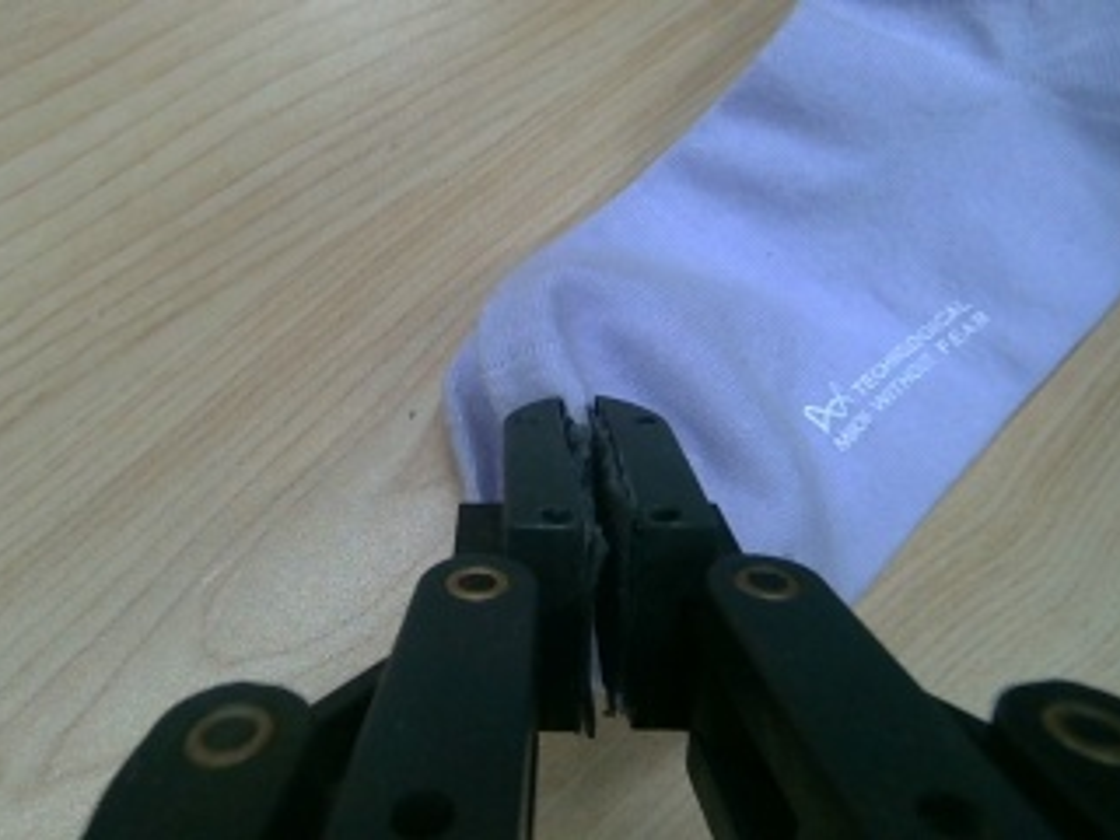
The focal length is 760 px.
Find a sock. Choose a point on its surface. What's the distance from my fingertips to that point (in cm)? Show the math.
Where the fingertips would meet: pixel (565, 470), depth ≈ 11.4 cm
Sock: pixel (852, 267), depth ≈ 15.2 cm
Forward = object depth − fingertip depth = 15.2 − 11.4 = 3.8 cm
Right of the fingertips ≈ 6.1 cm
Down from the fingertips ≈ -3.8 cm
Distance = √(forward² + right² + down²) = √(3.8² + 6.1² + (-3.8)²) = 8.1 cm
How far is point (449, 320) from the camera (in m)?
0.15
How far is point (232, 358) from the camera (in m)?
0.14
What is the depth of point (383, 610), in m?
0.13
